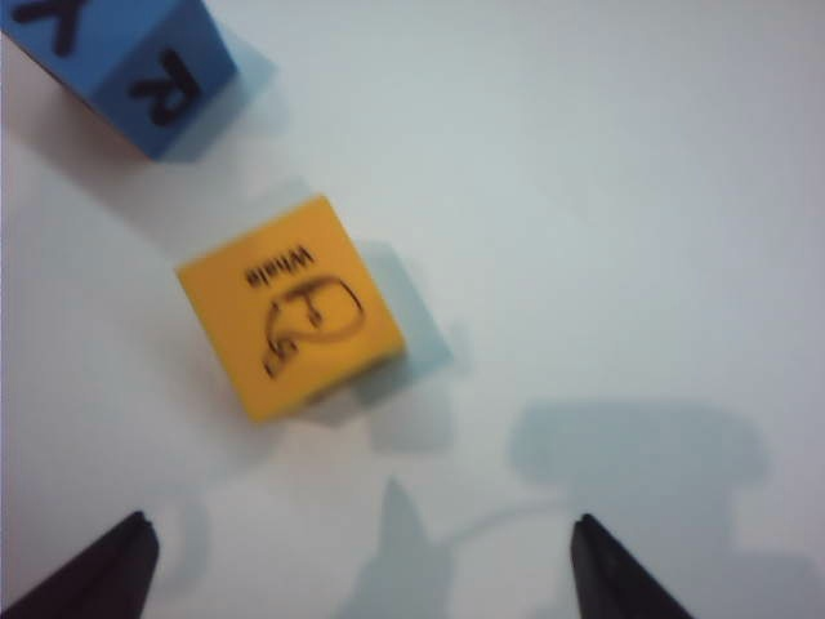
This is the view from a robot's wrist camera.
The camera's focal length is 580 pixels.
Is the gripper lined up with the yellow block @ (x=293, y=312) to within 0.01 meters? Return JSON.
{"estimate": false}
